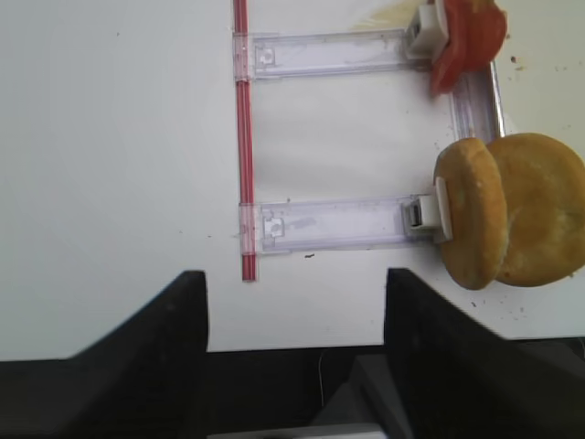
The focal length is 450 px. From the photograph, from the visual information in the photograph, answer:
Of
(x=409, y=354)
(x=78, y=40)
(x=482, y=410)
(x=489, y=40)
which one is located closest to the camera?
(x=482, y=410)

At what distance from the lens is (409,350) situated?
99 millimetres

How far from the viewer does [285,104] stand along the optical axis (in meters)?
0.347

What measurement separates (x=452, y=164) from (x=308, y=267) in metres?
0.123

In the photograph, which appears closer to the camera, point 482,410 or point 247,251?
point 482,410

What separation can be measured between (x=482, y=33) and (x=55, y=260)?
1.112ft

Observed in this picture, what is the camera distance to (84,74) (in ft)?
1.167

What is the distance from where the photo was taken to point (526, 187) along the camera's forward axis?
266mm

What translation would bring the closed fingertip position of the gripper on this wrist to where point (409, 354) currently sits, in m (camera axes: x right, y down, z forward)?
(0.024, 0.007, -0.022)

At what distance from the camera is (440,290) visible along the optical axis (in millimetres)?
321

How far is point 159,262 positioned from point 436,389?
27.5 cm

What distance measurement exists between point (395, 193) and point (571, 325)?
151mm

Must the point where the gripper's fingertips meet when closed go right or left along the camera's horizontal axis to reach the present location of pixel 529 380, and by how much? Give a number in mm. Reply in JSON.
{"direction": "right", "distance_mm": 33}

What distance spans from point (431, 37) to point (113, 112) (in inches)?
9.59

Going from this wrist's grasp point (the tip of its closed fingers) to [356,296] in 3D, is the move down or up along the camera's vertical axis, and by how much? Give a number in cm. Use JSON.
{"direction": "down", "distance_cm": 4.3}

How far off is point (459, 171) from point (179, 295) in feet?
0.676

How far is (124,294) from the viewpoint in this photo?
32.5 cm

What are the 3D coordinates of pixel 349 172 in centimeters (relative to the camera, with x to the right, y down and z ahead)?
(4.2, -1.9, 33.6)

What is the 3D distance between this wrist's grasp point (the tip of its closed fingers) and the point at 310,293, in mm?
206

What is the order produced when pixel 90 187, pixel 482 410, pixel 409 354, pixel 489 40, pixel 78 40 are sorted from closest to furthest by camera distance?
pixel 482 410
pixel 409 354
pixel 489 40
pixel 90 187
pixel 78 40

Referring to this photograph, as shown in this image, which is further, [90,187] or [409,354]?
[90,187]

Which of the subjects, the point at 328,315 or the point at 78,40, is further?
the point at 78,40

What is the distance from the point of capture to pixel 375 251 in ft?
1.072

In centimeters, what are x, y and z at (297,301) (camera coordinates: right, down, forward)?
(0.3, 7.4, 32.2)

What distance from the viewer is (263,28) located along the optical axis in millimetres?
359

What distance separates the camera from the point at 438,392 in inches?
3.25

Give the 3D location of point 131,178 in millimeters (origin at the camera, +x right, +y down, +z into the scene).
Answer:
(-123, -15, 340)
